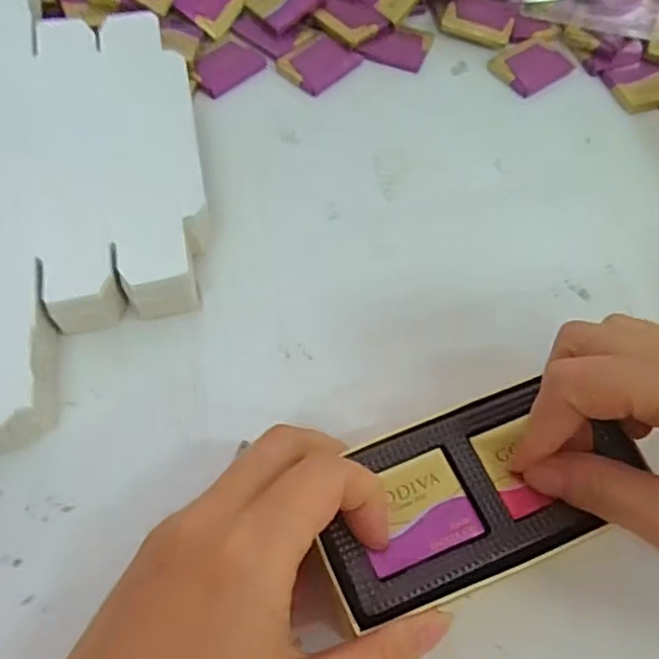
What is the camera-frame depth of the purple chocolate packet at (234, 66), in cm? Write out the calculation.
Opposite edges: (199, 89), (258, 51)
Physical span across the line of sight ≈ 3.8 cm
Span in pixels = √((258 − 199)² + (89 − 51)²) = 70 px
Focal length ≈ 650 px
Distance from the camera = focal length × physical span / span in pixels = 650 × 3.8 / 70 = 35.3 cm
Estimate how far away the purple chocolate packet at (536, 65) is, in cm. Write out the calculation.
Opposite edges: (487, 63), (574, 68)
Physical span across the line of sight ≈ 4.9 cm
Span in pixels = √((574 − 487)² + (68 − 63)²) = 87 px
Distance from the camera = focal length × physical span / span in pixels = 650 × 4.9 / 87 = 36.6 cm
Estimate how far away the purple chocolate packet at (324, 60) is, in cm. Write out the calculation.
Opposite edges: (275, 65), (362, 57)
Physical span across the line of sight ≈ 4.9 cm
Span in pixels = √((362 − 275)² + (65 − 57)²) = 87 px
Distance from the camera = focal length × physical span / span in pixels = 650 × 4.9 / 87 = 36.6 cm
